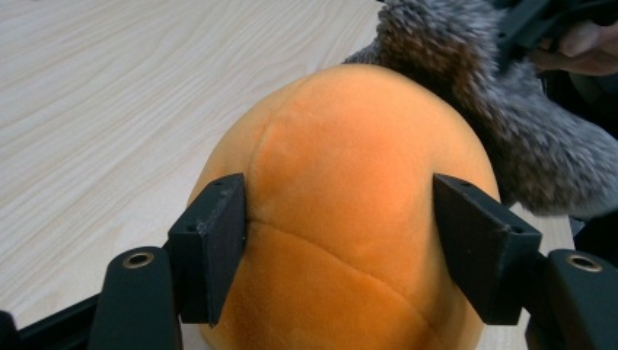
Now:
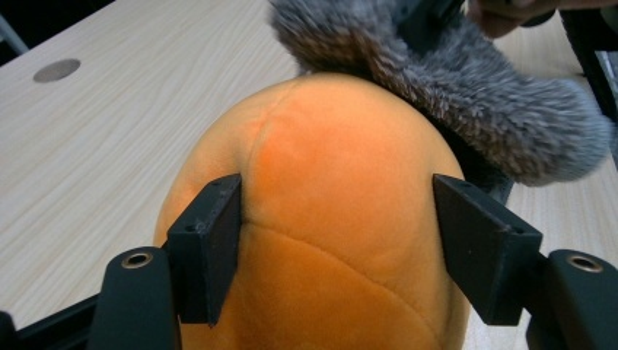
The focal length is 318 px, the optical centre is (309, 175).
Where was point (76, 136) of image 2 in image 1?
[59, 65]
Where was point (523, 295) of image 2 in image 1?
on the gripper
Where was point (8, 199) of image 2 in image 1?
out of view
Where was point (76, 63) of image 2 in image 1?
out of view
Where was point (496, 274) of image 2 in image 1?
on the gripper
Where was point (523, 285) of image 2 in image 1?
on the gripper
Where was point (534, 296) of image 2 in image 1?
on the gripper
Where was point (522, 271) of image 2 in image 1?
on the gripper
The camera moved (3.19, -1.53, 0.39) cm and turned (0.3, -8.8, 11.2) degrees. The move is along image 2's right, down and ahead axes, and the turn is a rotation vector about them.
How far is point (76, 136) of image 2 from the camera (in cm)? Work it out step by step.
Same point in image 1: (59, 65)
Lens distortion: small
Corrected for the turn = (59, 65) rotated by (-0.3, 8.8, -11.2) degrees = (116, 119)
Shift in x = 116 - 76 = 40 px
Pixels from centre = 116 - 309 = -193 px
Depth = (focal length · move right - pixels from centre · move ahead) / shift = (318 · 3.19 - (-193) · 0.39) / 40 = (1014.42 - (-75.27)) / 40 = 1089.69 / 40 = 27.2 cm
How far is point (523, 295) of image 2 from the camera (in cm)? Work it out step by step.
Same point in image 1: it moves with the camera, so can't triangulate
Depth by eye ≈ 6.9 cm
